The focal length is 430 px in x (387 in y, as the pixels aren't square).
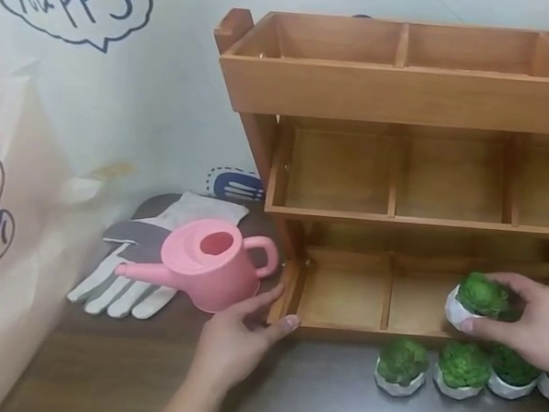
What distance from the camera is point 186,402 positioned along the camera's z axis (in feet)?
1.57

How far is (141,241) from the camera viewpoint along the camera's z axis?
78.9cm

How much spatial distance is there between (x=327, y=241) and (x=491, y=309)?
0.30 m

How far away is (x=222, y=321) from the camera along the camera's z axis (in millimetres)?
543

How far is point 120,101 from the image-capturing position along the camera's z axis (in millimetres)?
600

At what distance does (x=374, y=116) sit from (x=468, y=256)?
15.00 inches

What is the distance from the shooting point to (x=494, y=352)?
1.544 ft

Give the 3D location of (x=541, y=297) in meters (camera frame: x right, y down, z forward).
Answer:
(0.266, 0.105, 0.388)

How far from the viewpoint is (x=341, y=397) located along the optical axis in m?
0.53

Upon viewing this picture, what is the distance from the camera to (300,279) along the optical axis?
63.0cm

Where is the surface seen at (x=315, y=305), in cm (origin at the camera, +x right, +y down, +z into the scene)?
(5.9, 16.2, 64.3)

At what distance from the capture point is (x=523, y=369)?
1.465 feet

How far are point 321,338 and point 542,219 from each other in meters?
0.32

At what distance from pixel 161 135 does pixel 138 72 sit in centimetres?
13.2

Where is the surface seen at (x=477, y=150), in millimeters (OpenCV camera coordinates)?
(235, -74, 475)

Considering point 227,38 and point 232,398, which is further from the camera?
point 232,398

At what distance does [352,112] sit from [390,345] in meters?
0.32

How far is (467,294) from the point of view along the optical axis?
452 millimetres

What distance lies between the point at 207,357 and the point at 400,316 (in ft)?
0.83
